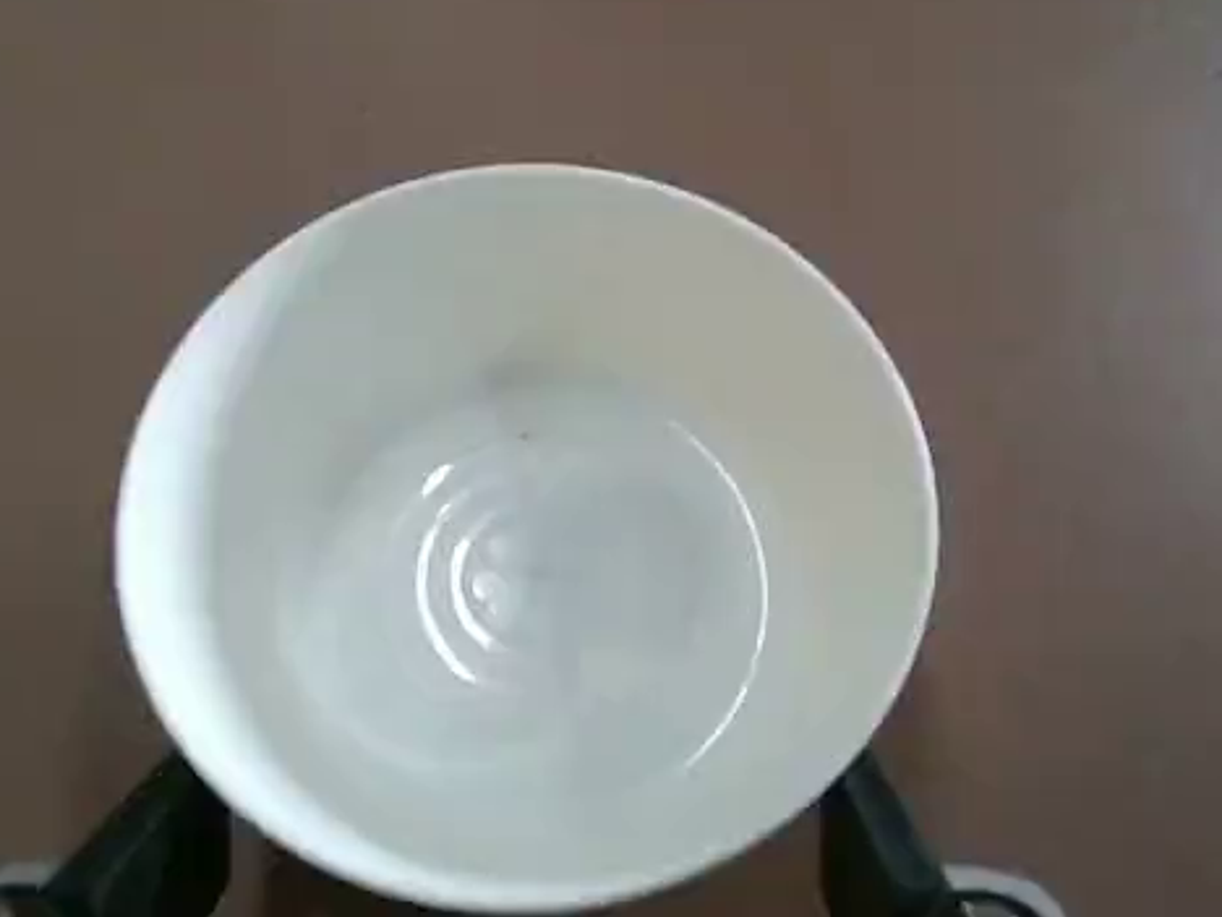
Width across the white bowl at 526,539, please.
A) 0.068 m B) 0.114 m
B
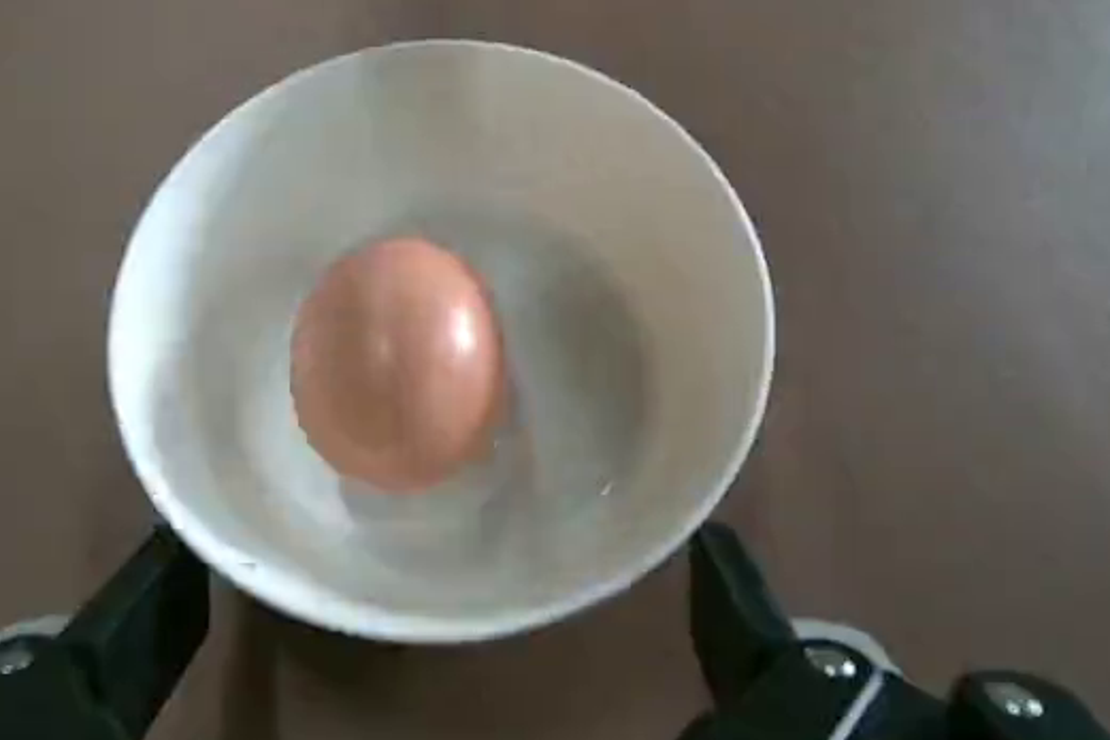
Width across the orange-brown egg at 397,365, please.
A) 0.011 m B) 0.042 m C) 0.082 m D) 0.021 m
B
